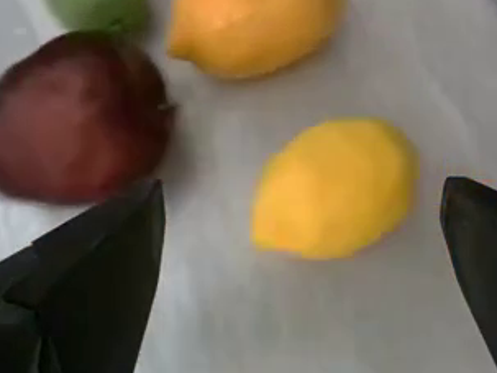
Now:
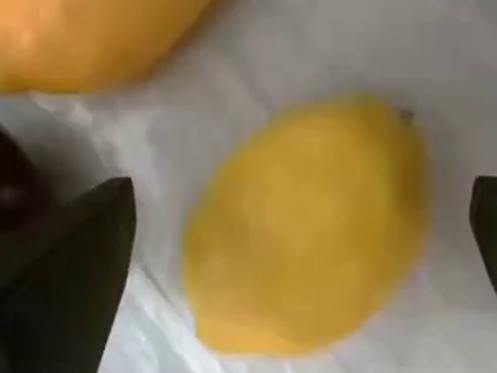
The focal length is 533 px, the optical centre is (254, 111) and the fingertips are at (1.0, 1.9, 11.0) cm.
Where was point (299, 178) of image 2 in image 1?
[354, 146]
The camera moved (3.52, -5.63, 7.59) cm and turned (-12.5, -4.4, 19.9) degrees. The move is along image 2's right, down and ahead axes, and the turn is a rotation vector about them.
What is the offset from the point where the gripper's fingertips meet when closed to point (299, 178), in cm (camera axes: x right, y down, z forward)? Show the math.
Match in image 1: (354, 146)
Lens distortion: small
Corrected for the turn = (354, 146) rotated by (12.5, 4.4, -19.9) degrees = (384, -14)
Disparity in y = -14 − 178 = -192 px
Pixels from centre = -14 − 111 = -125 px
Depth = (focal length × move down − pixels from centre × move ahead) ÷ disparity = (533 × (-5.63) − (-125) × 7.59) ÷ (-192) = (-3000.79 − (-948.75)) ÷ (-192) = -2052.04 ÷ (-192) = 10.7 cm
Right of the camera = (x − centre x) × depth ÷ focal length = (299 − 254) × 10.7 ÷ 533 = 0.9 cm
Down from the camera = (y − centre y) × depth ÷ focal length = (178 − 111) × 10.7 ÷ 533 = 1.3 cm
Offset = (right, down, depth) − fingertips = (0.9, 1.3, 10.7) − (1.0, 1.9, 11.0) = (-0.1, -0.6, -0.3) cm
Between the fingers? yes
